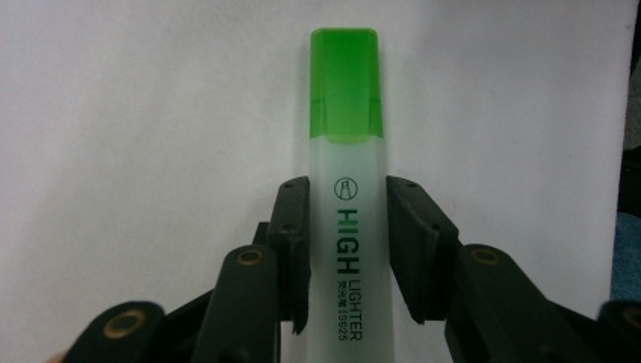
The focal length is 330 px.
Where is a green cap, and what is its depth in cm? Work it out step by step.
Position in the image: (345, 83)
Opposite edges: (310, 86), (380, 86)
Size in pixels = 380 - 310 = 70 px
Actual size ≈ 2.1 cm
Distance from the camera = focal length * actual size / size in pixels = 330 * 2.1 / 70 = 9.9 cm
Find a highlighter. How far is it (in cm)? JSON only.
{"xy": [345, 250], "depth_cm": 8.4}
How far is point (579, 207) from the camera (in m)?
0.119
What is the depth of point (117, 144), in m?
0.128
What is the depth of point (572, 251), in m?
0.115
